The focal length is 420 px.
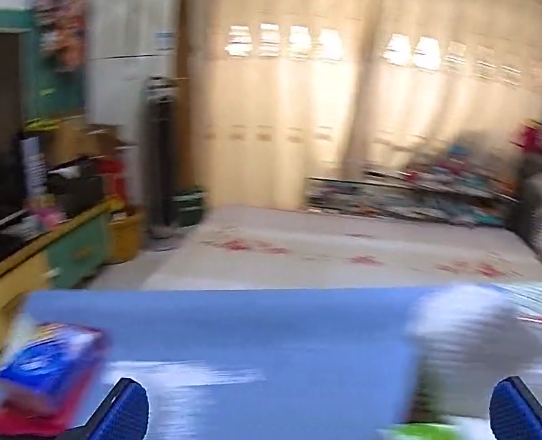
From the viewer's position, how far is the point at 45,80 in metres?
2.056

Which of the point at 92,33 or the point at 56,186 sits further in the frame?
the point at 92,33

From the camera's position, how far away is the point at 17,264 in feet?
4.674

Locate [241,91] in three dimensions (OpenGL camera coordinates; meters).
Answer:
(-0.207, 0.871, -2.769)

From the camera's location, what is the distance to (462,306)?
0.199 metres

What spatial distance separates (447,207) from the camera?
2.403m

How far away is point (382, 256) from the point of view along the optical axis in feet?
6.173

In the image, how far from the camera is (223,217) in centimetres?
247.2

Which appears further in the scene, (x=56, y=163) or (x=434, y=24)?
(x=434, y=24)

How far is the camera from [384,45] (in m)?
2.548

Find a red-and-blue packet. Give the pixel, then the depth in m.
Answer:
(49, 379), 0.250 m

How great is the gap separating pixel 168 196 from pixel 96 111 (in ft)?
2.267

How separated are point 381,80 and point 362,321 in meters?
2.569

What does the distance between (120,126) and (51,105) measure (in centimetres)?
44.4

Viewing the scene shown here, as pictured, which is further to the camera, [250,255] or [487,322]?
[250,255]

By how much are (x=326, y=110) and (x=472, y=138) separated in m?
1.008

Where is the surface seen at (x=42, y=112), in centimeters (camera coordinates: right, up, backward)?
(-128.8, 63.2, -208.6)

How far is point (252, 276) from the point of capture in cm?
167.7
